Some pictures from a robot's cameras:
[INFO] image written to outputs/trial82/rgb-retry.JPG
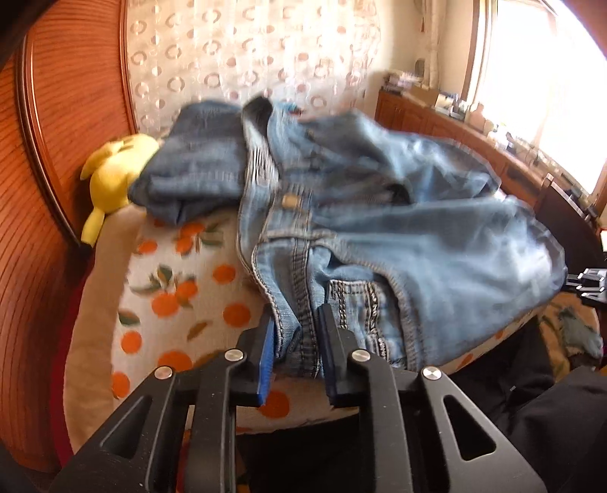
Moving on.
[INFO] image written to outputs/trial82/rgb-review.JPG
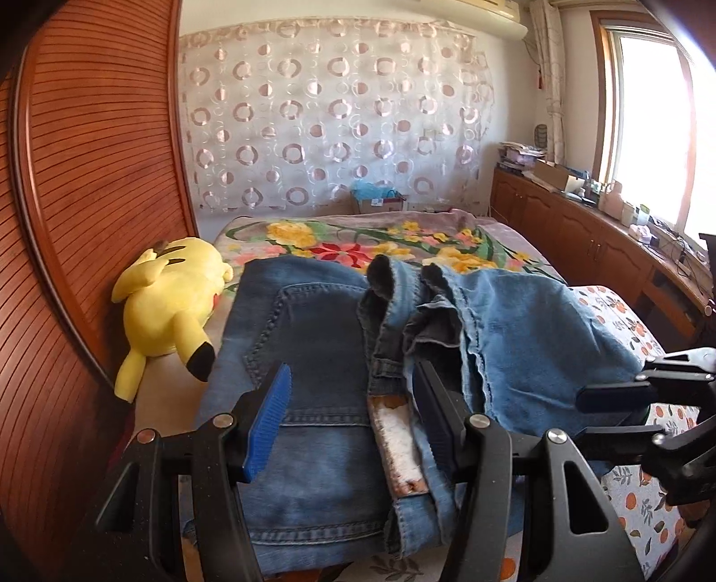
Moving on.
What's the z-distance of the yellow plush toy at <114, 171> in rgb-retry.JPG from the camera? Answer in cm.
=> 46.3
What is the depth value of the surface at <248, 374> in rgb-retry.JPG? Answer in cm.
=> 7.3
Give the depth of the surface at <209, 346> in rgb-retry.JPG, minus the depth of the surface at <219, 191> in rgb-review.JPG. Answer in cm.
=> -153.9
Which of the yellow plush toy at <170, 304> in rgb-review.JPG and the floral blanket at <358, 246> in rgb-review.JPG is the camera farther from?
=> floral blanket
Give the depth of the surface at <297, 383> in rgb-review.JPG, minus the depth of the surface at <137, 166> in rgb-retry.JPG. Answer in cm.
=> -32.4
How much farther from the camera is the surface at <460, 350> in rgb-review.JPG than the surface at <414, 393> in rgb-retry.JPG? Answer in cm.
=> 11.9
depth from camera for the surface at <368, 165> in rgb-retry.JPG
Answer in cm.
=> 27.6
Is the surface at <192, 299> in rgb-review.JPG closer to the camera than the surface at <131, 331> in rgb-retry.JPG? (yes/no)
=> no
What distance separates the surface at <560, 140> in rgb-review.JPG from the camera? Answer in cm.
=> 131.5
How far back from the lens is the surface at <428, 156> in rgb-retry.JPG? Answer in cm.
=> 36.5
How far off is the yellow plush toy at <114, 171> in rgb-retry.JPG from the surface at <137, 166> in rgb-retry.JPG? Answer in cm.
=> 7.3
